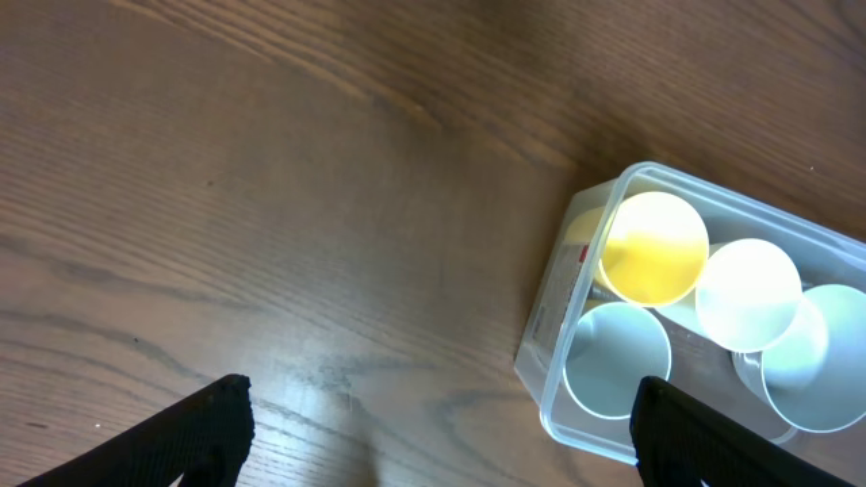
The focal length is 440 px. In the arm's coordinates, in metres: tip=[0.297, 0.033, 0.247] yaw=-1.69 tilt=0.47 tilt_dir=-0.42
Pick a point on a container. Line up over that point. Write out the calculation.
Container: pixel (828, 256)
Where the gripper would land: (385, 284)
Gap right in the picture ≈ 0.316 m
Gap up in the picture ≈ 0.026 m
Picture right, in the arm's axes = (cos(yaw), sin(yaw)) = (cos(-1.69), sin(-1.69)) = (-0.119, -0.993)
Picture up, in the arm's axes = (-sin(yaw), cos(yaw)) = (0.993, -0.119)
Move = gap right × picture right + gap up × picture up = 0.316 × (-0.119, -0.993) + 0.026 × (0.993, -0.119) = (-0.012, -0.317) m
Target = tip + move = (0.297, 0.033) + (-0.012, -0.317) = (0.285, -0.284) m
Distance to move = √((-0.012)² + (-0.317)²) = 0.317 m
Lined up before the move (within 0.02 m)? 0.317 ≥ 0.02, so no
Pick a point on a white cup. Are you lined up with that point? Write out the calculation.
White cup: pixel (620, 344)
Where the gripper would land: (385, 284)
Gap right in the picture ≈ 0.163 m
Gap up in the picture ≈ -0.037 m
Picture right, in the arm's axes = (cos(yaw), sin(yaw)) = (cos(-1.69), sin(-1.69)) = (-0.119, -0.993)
Picture up, in the arm's axes = (-sin(yaw), cos(yaw)) = (0.993, -0.119)
Move = gap right × picture right + gap up × picture up = 0.163 × (-0.119, -0.993) + (-0.037) × (0.993, -0.119) = (-0.056, -0.157) m
Target = tip + move = (0.297, 0.033) + (-0.056, -0.157) = (0.241, -0.124) m
Distance to move = √((-0.056)² + (-0.157)²) = 0.167 m
Lined up (within 0.02 m)? 0.167 ≥ 0.02, so no
